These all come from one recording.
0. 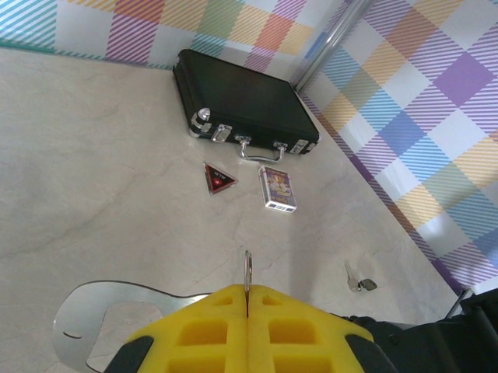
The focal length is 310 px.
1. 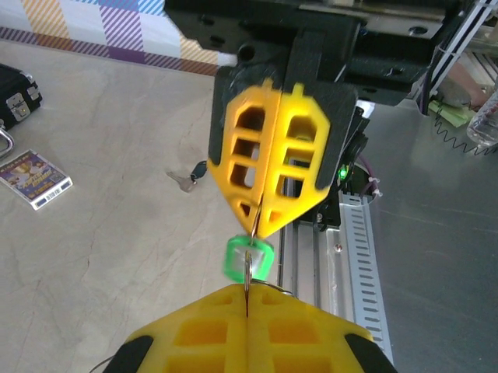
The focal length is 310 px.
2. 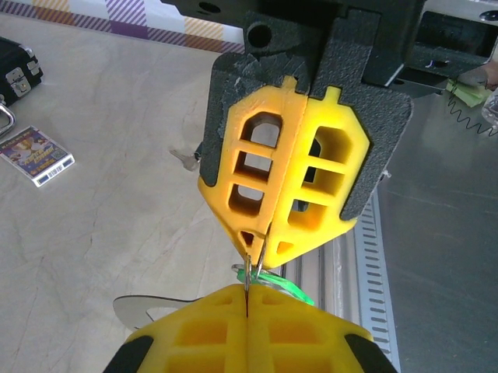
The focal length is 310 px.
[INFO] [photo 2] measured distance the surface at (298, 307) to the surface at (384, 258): 375 mm
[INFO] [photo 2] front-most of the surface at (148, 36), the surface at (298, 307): The surface at (298, 307)
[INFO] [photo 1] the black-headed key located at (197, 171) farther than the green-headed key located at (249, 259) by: 373 mm
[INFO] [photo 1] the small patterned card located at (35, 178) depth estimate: 420 mm
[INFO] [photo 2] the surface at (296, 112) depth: 78 mm
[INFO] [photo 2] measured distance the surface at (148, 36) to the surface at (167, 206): 504 mm
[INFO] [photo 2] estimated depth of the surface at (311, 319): 70 mm
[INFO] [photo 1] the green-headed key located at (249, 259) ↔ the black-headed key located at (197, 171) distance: 383 mm
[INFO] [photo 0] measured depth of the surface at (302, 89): 994 mm
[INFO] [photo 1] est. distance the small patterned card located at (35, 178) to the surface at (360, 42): 454 mm
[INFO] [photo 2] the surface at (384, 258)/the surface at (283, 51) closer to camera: The surface at (283, 51)
